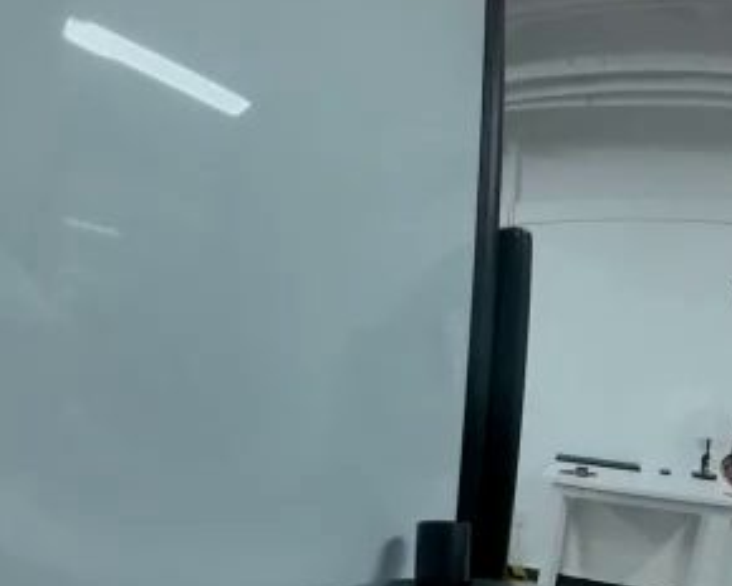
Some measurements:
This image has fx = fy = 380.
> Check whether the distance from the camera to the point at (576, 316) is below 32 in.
no
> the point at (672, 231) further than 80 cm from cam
yes
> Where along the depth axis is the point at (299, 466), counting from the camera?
approximately 8.9 cm
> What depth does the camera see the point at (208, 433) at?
approximately 7.3 cm
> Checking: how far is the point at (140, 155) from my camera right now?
approximately 6.9 cm
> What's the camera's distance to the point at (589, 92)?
approximately 192.1 cm
